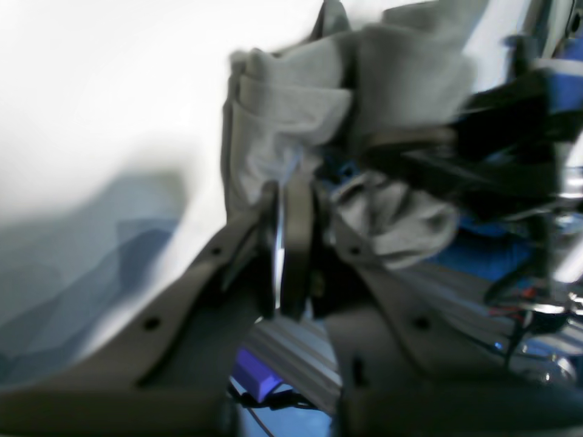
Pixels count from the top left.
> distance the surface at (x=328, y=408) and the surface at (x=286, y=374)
6.2 cm
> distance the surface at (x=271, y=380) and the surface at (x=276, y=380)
0.7 cm
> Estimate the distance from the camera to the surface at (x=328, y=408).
37.0 cm
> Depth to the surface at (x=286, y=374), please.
40.3 cm
